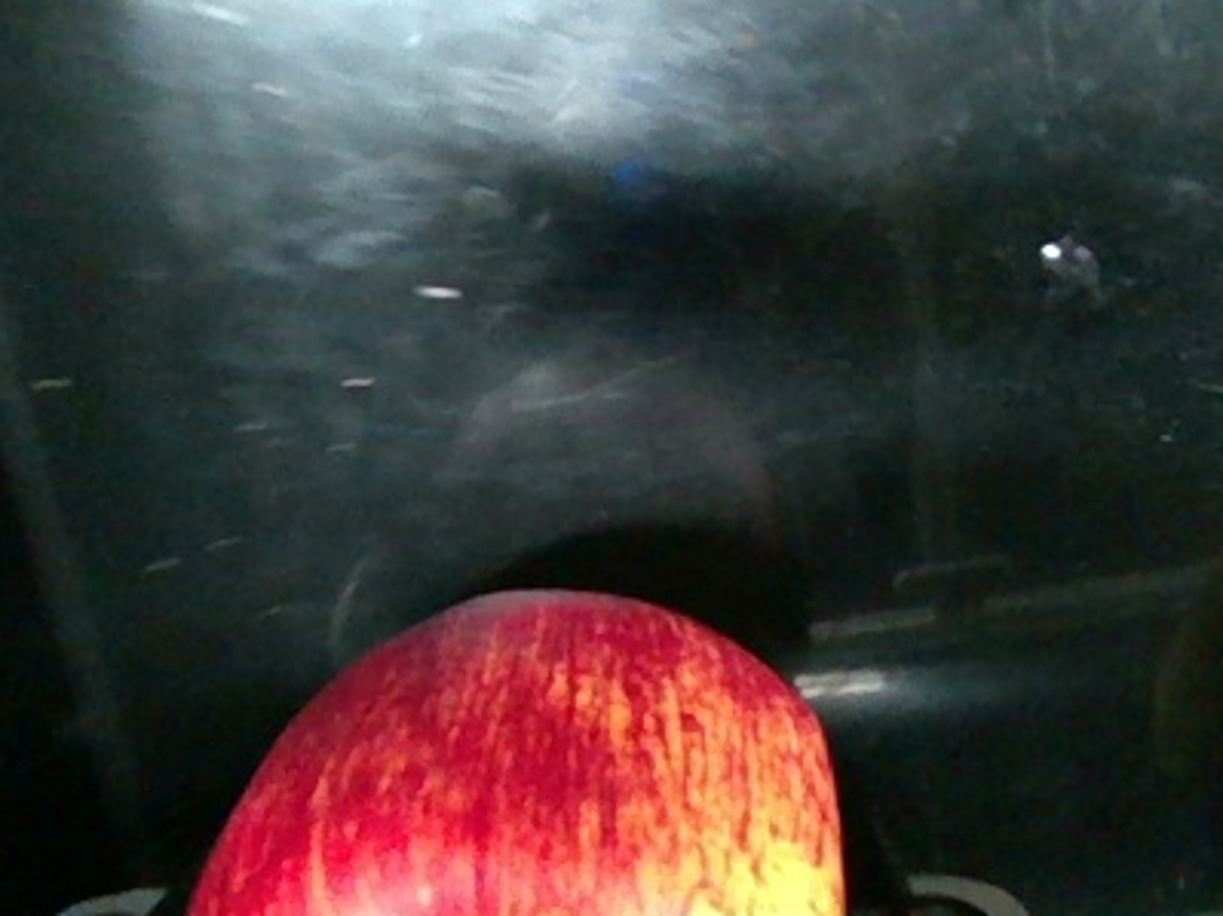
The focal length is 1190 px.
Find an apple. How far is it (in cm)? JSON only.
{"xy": [525, 844], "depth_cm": 10.3}
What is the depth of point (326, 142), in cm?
15.5
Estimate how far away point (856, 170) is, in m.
0.155
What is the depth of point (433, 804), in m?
0.106
